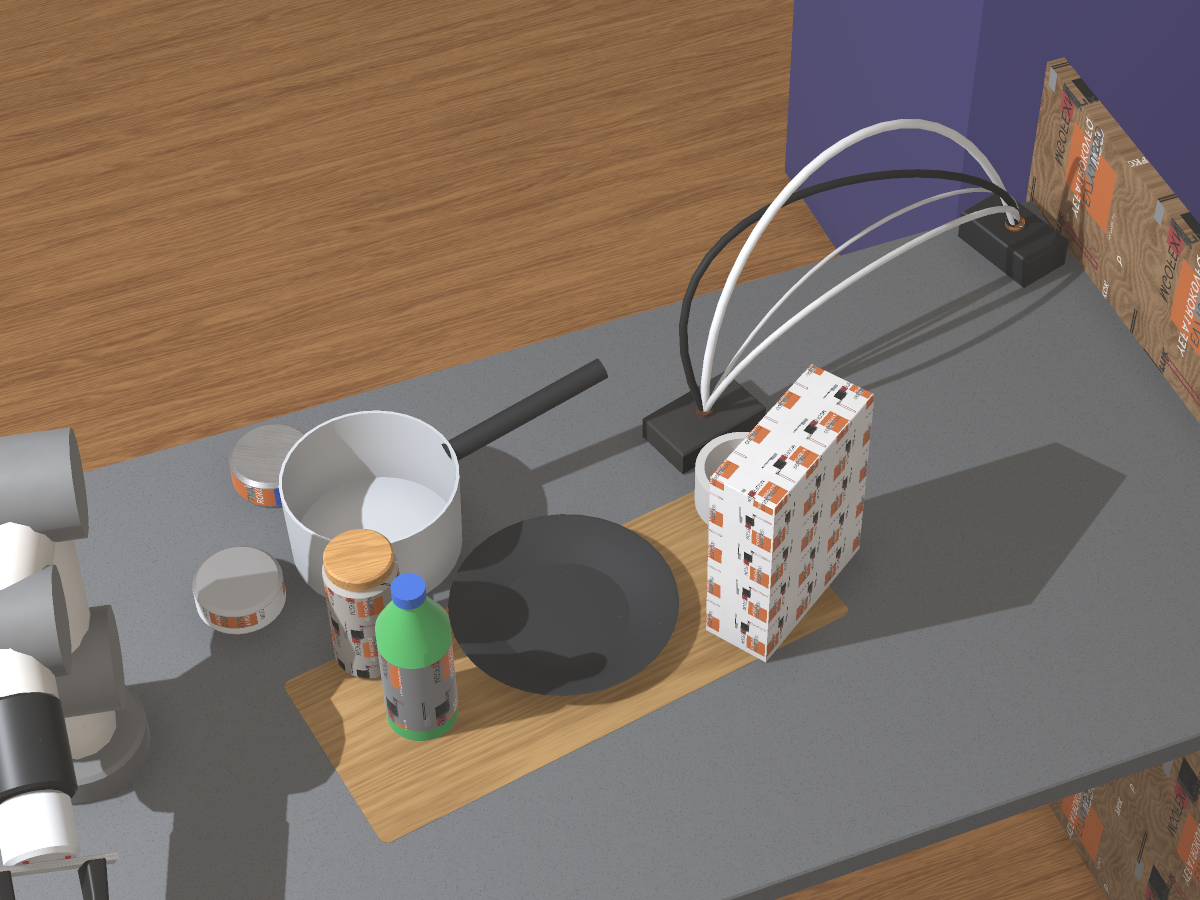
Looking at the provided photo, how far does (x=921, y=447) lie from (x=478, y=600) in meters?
0.478

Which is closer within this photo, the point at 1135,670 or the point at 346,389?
the point at 1135,670

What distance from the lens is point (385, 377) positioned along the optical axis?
12.077 ft

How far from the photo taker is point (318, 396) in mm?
3657

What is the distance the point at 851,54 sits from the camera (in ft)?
11.667

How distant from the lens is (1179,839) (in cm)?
280.4

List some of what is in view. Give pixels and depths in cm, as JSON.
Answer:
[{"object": "jar", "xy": [357, 596], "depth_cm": 217.9}, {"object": "can", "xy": [239, 590], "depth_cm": 230.2}]

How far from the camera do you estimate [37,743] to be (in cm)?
194.2

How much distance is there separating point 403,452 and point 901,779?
58.4cm

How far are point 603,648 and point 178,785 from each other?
40.7 centimetres

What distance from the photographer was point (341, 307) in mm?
3782

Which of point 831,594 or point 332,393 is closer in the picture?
point 831,594

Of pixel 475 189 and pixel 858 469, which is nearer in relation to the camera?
pixel 858 469

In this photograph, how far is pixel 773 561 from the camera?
7.128 ft

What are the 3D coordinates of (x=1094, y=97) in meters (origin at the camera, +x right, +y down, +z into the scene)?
(0.507, -0.362, 2.525)

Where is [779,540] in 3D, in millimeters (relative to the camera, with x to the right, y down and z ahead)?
(158, 79, 2162)

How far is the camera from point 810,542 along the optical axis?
2.236 metres

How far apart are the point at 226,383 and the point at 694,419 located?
139.7 centimetres
